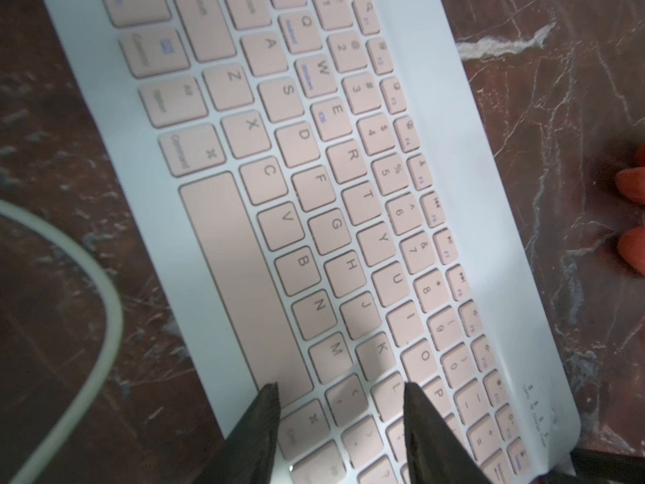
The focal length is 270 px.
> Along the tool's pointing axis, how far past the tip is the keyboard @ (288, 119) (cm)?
Approximately 5.4 centimeters.
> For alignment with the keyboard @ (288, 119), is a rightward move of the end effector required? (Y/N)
N.
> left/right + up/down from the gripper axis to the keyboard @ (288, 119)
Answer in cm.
2.0 centimeters left, then 8.0 centimeters up.
